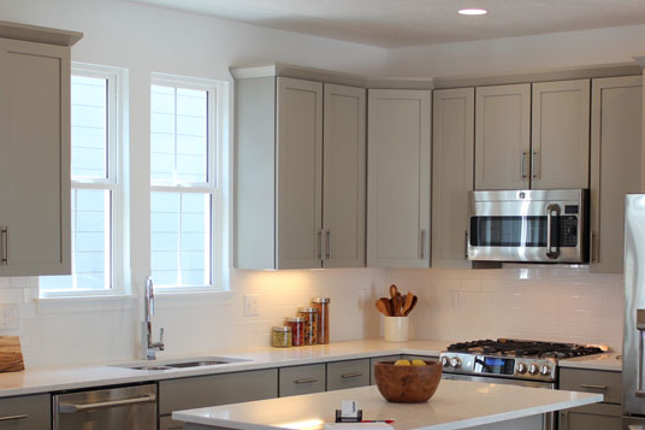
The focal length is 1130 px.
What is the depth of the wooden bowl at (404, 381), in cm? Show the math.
Opposite edges: (374, 379), (441, 379)
Real span ≈ 25.3 cm
Span in pixels = 441 - 374 = 67 px
Depth = focal length × real span / span in pixels = 1130 × 25.3 / 67 = 426.7 cm
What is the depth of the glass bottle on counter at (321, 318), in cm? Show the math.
Opposite edges: (320, 297), (320, 344)
Real span ≈ 28.3 cm
Span in pixels = 344 - 297 = 47 px
Depth = focal length × real span / span in pixels = 1130 × 28.3 / 47 = 680.4 cm
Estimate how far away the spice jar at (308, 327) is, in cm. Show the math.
Opposite edges: (306, 306), (312, 345)
Real span ≈ 23.1 cm
Span in pixels = √((312 - 306)² + (345 - 306)²) = 39 px
Depth = focal length × real span / span in pixels = 1130 × 23.1 / 39 = 669.3 cm
